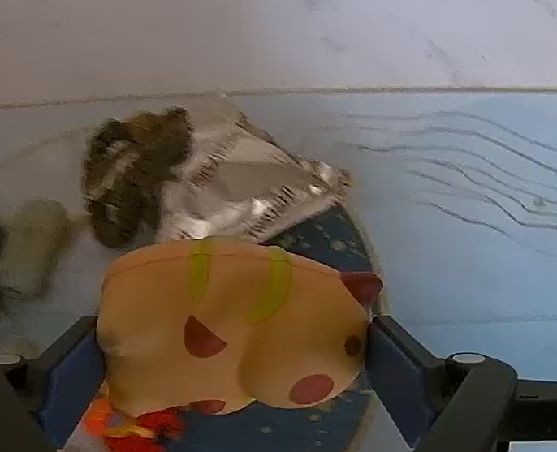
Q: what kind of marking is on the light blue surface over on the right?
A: thin wavy grey lines
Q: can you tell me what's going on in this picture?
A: a gripper is holding a soft-looking orange item with dark red spots and yellow-green stripes, with a crinkled silvery wrapper and other bits behind it on a pale blue surface.
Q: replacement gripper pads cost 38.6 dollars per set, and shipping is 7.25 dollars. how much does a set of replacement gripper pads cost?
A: a set of replacement gripper pads costs 38.6 dollars.
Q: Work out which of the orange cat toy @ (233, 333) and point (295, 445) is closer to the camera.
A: That would be the orange cat toy @ (233, 333).
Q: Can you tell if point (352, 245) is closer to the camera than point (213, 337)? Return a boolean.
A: False
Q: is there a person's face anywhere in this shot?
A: no, there isn't
